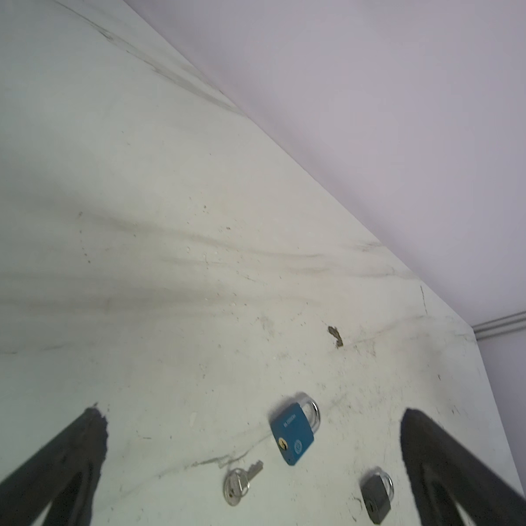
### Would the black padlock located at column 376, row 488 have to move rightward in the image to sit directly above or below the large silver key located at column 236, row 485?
no

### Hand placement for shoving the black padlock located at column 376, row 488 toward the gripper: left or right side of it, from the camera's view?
right

